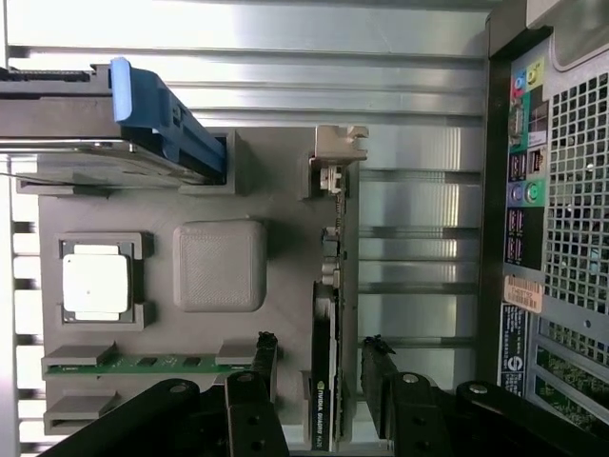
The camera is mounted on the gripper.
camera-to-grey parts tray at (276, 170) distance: 25.4 centimeters
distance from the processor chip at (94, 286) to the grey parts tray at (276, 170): 13.9 centimeters
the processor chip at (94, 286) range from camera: 23.8 centimeters
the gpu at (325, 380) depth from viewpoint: 18.7 centimeters
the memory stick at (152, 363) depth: 24.4 centimeters
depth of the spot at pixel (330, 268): 18.7 centimeters
